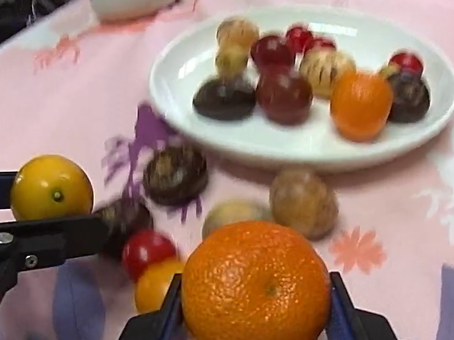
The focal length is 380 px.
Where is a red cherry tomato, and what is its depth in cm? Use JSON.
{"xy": [147, 248], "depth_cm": 18.9}
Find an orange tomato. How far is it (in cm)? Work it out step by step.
Location: (360, 105)
Opposite edges: (331, 99), (389, 113)
Size in the image = sqrt((389 - 331)**2 + (113 - 99)**2) = 60 px
Actual size ~ 4.0 cm
Depth = focal length * actual size / size in the image = 380 * 4.0 / 60 = 25.3 cm
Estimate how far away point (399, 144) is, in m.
0.212
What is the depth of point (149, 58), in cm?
37.2
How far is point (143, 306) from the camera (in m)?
0.161
